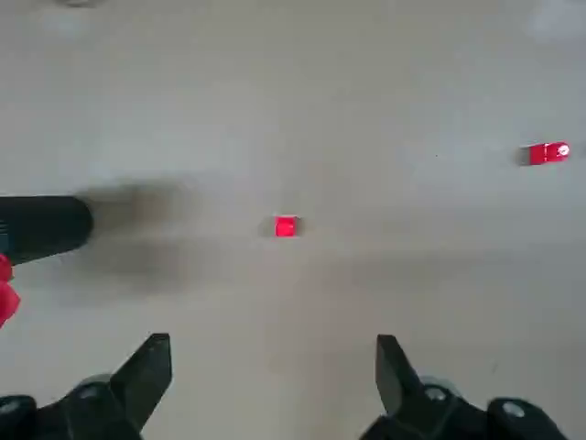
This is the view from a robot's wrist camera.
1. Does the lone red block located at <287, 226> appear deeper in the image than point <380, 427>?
Yes
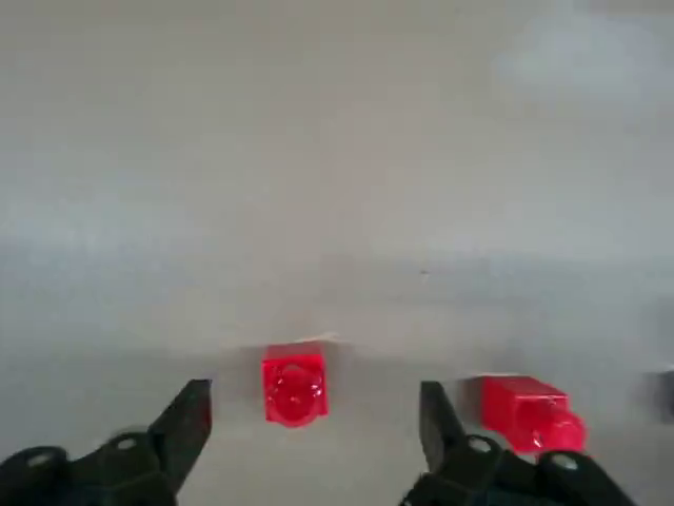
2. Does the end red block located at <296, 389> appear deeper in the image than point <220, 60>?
No
